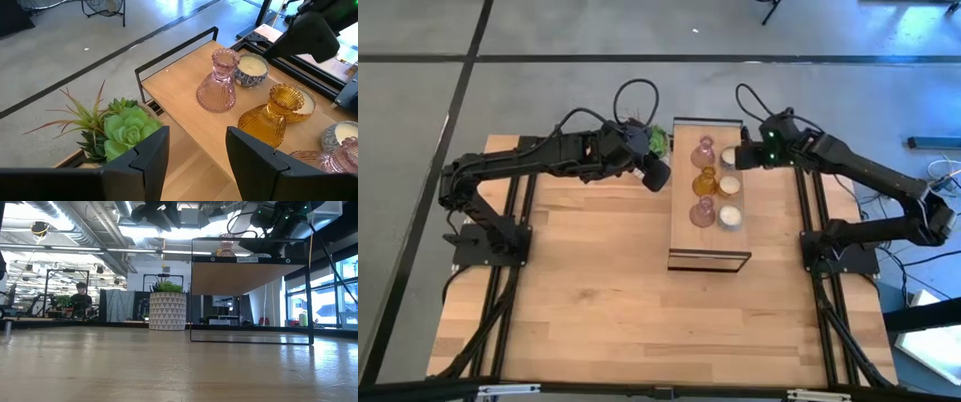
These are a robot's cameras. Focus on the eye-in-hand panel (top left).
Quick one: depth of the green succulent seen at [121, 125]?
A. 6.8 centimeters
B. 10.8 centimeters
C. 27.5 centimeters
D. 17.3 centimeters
C. 27.5 centimeters

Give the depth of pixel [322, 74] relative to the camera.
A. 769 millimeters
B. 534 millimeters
B. 534 millimeters

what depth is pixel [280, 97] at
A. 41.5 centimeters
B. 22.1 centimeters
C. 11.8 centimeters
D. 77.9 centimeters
B. 22.1 centimeters

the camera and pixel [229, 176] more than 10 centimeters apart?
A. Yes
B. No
A. Yes

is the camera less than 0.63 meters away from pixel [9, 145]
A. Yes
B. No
B. No

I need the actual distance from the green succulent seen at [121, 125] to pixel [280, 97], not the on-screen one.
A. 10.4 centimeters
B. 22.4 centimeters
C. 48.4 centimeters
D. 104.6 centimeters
B. 22.4 centimeters

